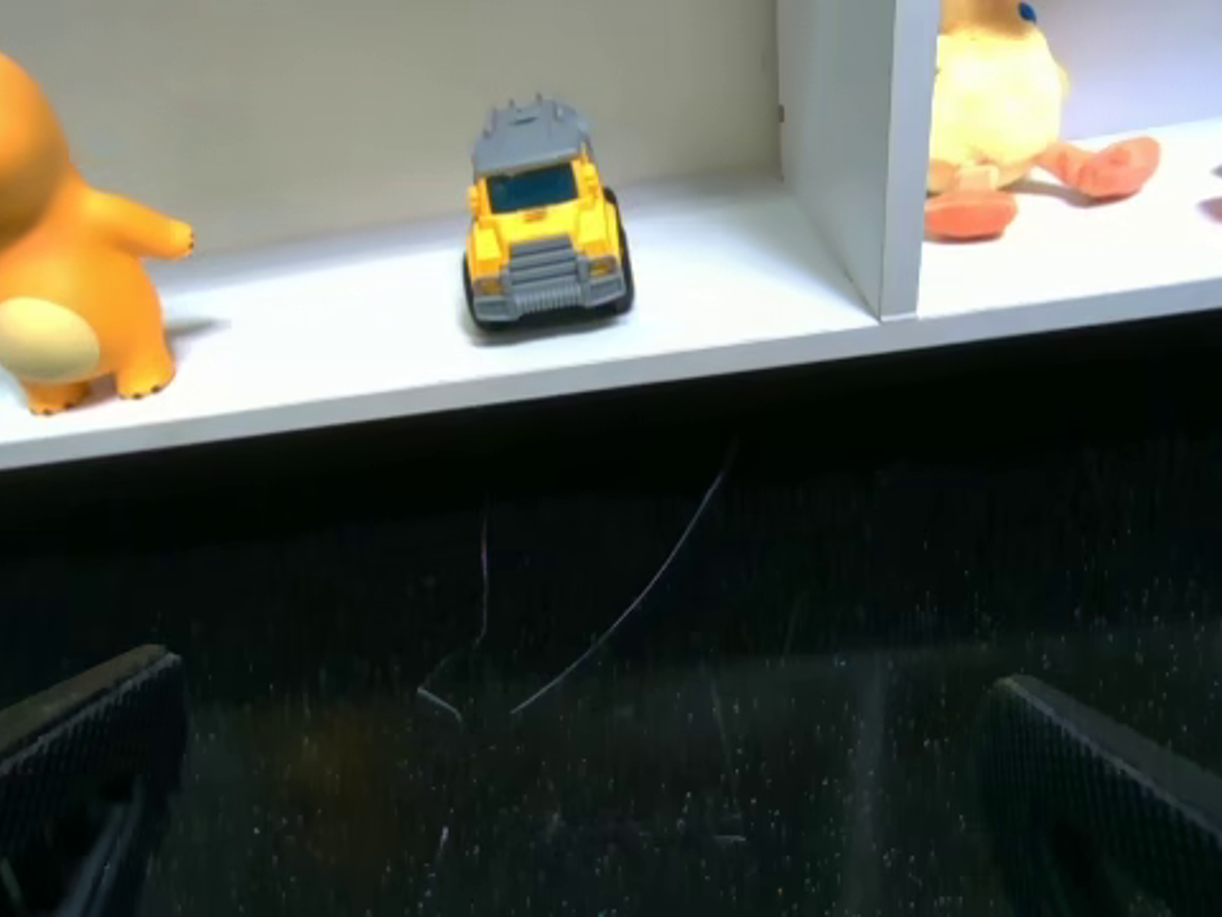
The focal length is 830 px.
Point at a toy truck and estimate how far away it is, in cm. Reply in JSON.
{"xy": [548, 255], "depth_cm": 29.2}
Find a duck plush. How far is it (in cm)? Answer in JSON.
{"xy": [1001, 77], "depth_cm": 32.2}
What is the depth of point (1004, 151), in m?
0.327
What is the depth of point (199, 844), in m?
0.266
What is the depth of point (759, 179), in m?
0.421
